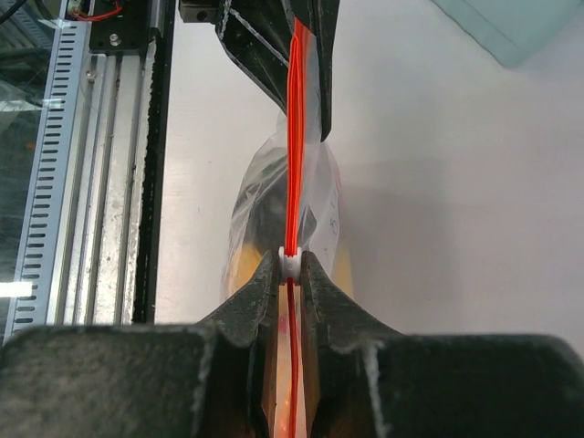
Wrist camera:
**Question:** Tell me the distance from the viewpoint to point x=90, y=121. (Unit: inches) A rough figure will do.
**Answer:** about 17 in

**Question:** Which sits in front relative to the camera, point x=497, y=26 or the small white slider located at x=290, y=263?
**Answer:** the small white slider located at x=290, y=263

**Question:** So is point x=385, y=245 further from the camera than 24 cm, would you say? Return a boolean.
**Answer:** true

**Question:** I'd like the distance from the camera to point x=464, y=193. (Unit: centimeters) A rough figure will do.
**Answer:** about 41 cm

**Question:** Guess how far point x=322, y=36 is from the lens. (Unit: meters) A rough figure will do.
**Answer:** about 0.17 m

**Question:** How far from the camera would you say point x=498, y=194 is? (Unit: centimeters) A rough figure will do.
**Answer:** about 41 cm

